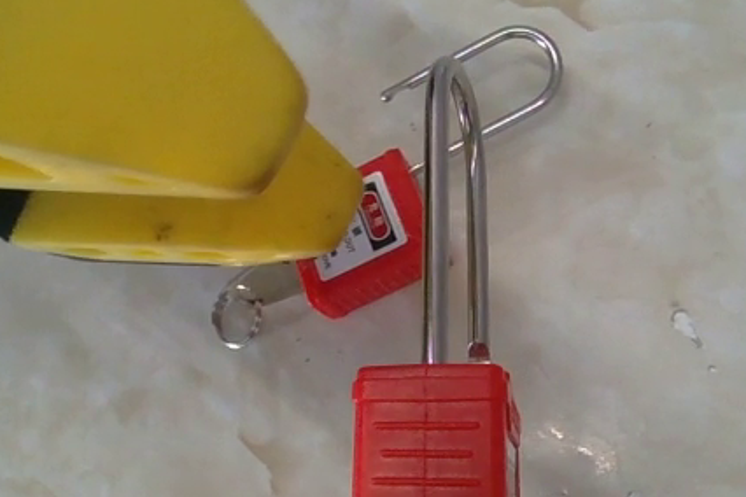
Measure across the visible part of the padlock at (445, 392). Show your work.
True span ~ 2.0 cm
Edge pixels: (354, 392), (510, 392)
Apparent span = 510 - 354 = 156 px
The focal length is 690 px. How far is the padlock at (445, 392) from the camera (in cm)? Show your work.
Distance = focal length * true span / apparent span = 690 * 2.0 / 156 = 8.8 cm
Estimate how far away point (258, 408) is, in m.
0.236
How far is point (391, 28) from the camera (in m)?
0.256
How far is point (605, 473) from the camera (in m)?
0.197
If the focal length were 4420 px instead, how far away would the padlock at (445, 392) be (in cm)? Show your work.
Distance = focal length * true span / apparent span = 4420 * 2.0 / 156 = 56.7 cm
